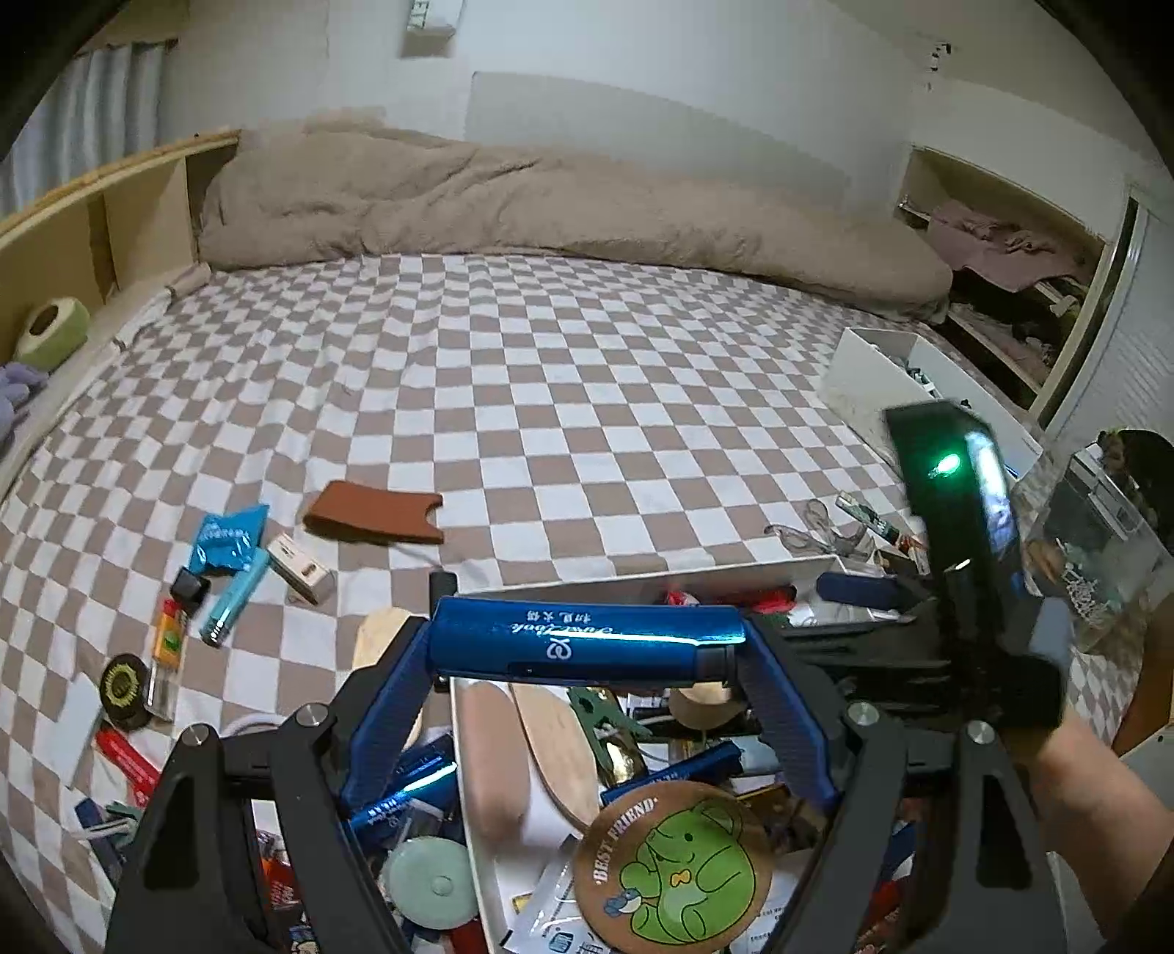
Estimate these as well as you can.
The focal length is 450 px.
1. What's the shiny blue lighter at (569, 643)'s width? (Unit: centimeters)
about 2.0 cm
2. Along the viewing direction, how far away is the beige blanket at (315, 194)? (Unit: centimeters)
about 57.5 cm
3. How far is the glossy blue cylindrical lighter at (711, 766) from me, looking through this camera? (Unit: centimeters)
about 20.6 cm
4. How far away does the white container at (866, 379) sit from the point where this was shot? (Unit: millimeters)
about 487 mm
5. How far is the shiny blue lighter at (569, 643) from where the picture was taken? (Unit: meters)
about 0.104 m
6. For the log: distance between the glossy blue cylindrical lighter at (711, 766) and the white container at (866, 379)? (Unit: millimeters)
about 510 mm
